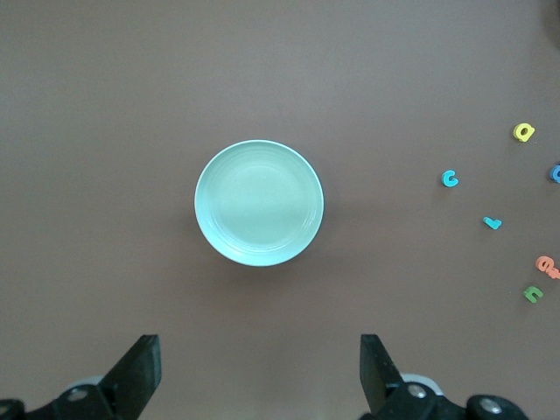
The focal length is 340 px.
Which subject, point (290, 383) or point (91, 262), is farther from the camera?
point (290, 383)

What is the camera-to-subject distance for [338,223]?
0.551 m

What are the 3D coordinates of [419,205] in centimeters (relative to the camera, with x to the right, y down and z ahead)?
(22.0, -1.4, 54.5)

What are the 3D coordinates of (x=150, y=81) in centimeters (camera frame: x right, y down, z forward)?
(-19.9, -19.8, 50.5)

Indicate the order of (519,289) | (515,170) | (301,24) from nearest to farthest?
(301,24) < (515,170) < (519,289)

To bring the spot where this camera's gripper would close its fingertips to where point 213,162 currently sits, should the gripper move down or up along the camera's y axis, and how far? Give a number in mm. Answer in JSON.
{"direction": "up", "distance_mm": 139}

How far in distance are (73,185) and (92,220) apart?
0.205ft

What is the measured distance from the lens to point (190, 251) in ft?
1.840

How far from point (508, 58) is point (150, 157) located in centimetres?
56.2

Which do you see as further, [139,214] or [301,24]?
[139,214]

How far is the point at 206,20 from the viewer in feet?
1.599

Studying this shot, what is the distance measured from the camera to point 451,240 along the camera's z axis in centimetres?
55.7

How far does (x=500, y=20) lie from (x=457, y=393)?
625 millimetres

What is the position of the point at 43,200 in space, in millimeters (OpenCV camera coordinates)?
(-386, -21, 542)

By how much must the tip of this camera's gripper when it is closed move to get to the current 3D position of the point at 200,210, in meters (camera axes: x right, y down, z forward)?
(-0.116, -0.067, 0.358)

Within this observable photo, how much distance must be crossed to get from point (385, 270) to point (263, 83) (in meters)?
0.358

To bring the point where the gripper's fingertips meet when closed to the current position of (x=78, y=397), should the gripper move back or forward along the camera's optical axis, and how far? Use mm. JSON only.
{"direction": "back", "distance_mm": 62}

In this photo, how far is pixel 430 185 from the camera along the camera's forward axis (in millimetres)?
538

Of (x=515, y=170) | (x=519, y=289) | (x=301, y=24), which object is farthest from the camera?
(x=519, y=289)

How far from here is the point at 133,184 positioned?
1.761ft

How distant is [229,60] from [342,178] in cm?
24.6

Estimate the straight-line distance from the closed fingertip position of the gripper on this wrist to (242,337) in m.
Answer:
0.460

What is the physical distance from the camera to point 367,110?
1.687 ft

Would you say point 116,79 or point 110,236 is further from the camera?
point 110,236

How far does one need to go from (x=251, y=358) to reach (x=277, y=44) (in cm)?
52.0

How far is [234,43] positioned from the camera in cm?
49.4

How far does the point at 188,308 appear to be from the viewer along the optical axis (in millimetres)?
582
